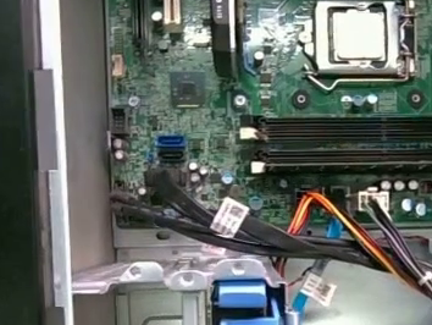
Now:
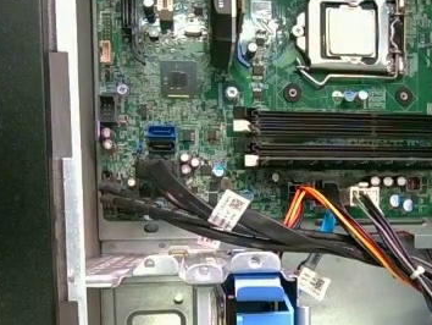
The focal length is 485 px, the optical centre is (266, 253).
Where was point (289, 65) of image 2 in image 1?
[297, 71]
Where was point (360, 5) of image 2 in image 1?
[368, 8]
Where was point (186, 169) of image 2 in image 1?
[194, 177]
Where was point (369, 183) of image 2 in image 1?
[378, 188]
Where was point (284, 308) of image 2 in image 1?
[271, 314]
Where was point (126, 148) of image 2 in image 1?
[138, 158]
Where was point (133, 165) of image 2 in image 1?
[144, 174]
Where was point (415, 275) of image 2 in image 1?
[423, 281]
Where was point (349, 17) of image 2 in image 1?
[357, 21]
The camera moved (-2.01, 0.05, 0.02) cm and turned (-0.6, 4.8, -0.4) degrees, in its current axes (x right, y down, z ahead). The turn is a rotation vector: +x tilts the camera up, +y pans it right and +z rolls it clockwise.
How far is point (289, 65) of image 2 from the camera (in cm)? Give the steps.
Same point in image 1: (297, 71)
Lens distortion: small
Corrected for the turn = (297, 71) rotated by (0.6, -4.8, 0.4) degrees = (258, 66)
Parallax in x = 258 − 289 = -31 px
Pixels from centre = 258 − 266 = -8 px
Depth = (focal length × move right − pixels from centre × move ahead) / parallax = (485 × (-2.01) − (-8) × 0.02) / (-31) = (-974.85 − (-0.16)) / (-31) = -974.69 / (-31) = 31.4 cm
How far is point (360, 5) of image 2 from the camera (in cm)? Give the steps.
Same point in image 1: (368, 8)
Lens distortion: small
Corrected for the turn = (368, 8) rotated by (0.6, -4.8, 0.4) degrees = (328, 6)
Parallax in x = 328 − 360 = -32 px
Pixels from centre = 328 − 266 = 62 px
Depth = (focal length × move right − pixels from centre × move ahead) / parallax = (485 × (-2.01) − 62 × 0.02) / (-32) = (-974.85 − 1.24) / (-32) = -976.09 / (-32) = 30.5 cm
